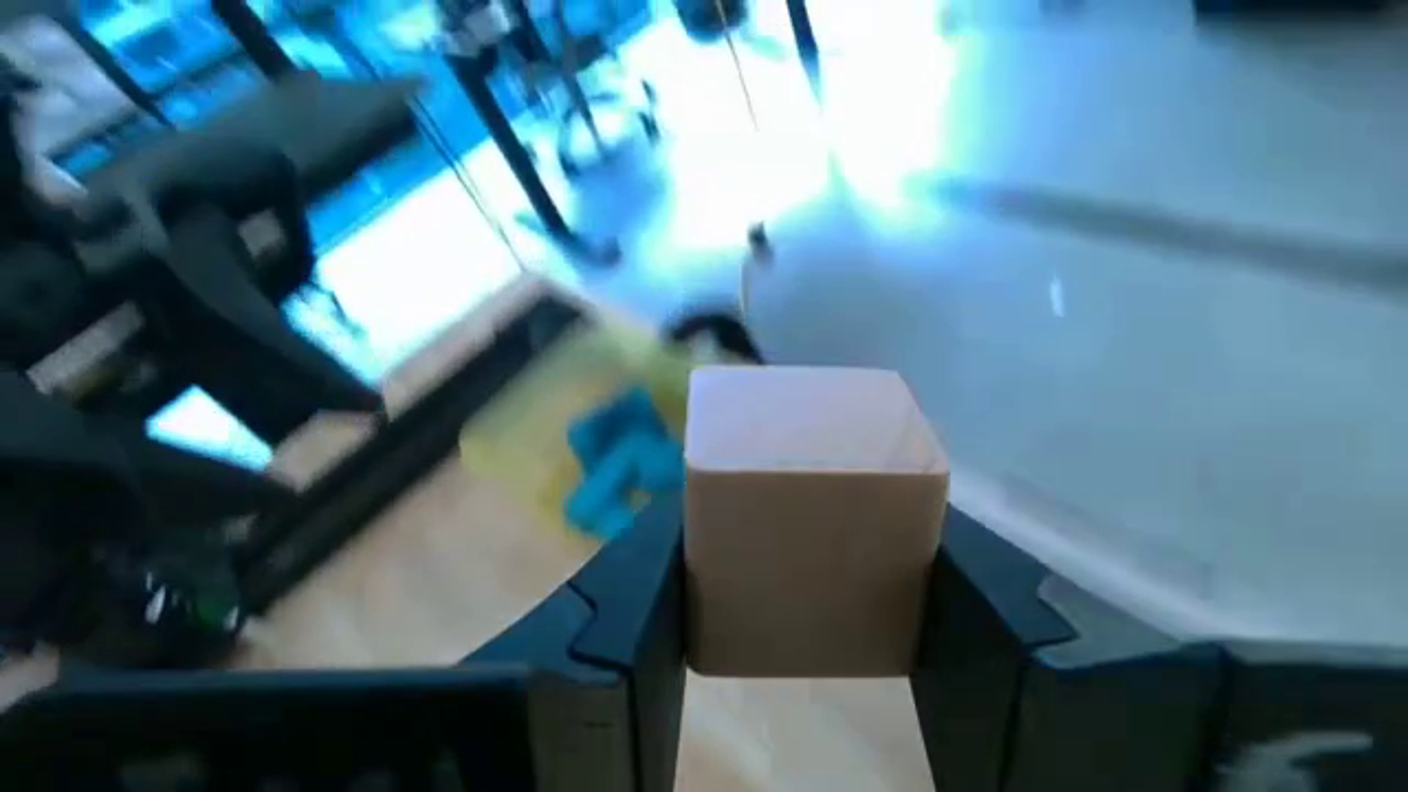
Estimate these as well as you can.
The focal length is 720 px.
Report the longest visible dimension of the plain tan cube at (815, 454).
4.2 centimeters
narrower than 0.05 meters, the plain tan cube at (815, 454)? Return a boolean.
true
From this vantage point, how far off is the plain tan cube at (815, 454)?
8.2 centimeters
